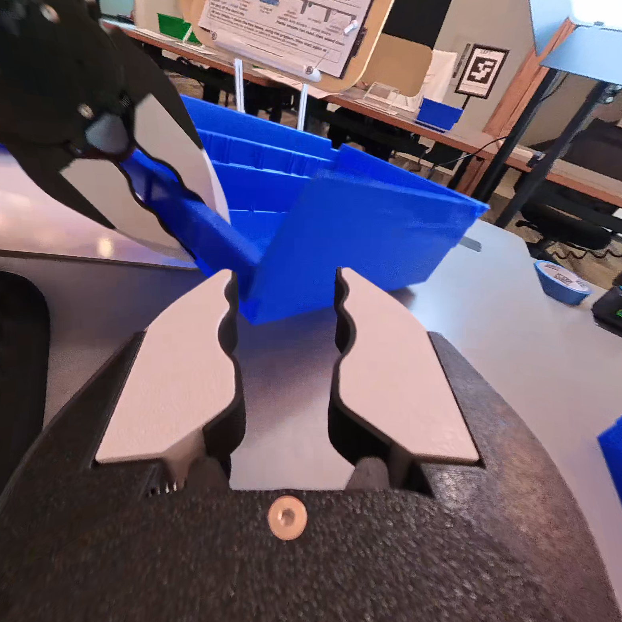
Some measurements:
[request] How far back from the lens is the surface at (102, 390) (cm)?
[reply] 7.3 cm
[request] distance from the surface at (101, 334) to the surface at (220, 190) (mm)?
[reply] 135 mm
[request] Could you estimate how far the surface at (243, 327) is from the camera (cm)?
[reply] 27.0 cm
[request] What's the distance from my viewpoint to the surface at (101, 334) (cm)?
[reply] 22.3 cm
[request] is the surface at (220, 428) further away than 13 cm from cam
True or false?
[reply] False
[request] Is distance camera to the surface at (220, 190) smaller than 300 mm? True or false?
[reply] True
